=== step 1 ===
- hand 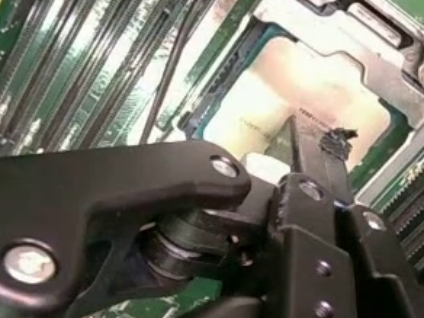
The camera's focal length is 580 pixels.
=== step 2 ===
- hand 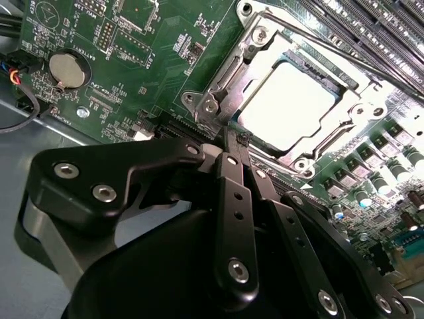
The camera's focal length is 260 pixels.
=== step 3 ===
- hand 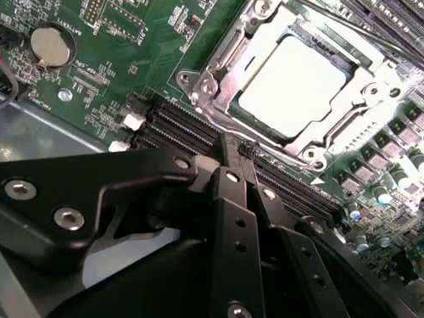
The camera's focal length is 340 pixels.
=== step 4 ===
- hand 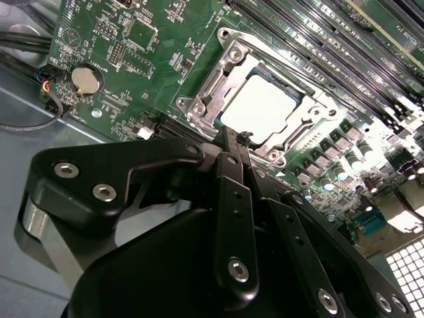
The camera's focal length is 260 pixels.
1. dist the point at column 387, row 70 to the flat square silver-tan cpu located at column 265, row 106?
0.080 metres
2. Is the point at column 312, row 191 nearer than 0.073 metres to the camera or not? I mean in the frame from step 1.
no
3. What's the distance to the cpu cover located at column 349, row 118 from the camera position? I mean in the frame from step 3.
0.182 metres
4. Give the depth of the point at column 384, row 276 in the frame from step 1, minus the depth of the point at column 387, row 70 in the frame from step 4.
-0.066 metres
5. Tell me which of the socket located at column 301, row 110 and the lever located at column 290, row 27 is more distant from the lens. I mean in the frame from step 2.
the socket
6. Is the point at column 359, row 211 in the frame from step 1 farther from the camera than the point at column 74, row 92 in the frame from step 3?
no
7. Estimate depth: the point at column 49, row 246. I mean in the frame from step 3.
0.064 metres
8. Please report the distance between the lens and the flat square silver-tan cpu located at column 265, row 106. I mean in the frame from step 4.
0.182 metres
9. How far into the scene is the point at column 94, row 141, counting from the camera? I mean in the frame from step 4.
0.212 metres
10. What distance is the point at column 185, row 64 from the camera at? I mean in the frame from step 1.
0.163 metres
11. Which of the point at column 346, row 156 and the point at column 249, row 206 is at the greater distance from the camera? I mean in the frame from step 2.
the point at column 346, row 156
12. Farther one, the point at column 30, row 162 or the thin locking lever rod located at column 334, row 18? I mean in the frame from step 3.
the thin locking lever rod located at column 334, row 18
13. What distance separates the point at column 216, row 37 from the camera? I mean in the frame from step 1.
0.159 metres
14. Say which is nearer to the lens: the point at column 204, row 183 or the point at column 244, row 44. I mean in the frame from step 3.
the point at column 204, row 183
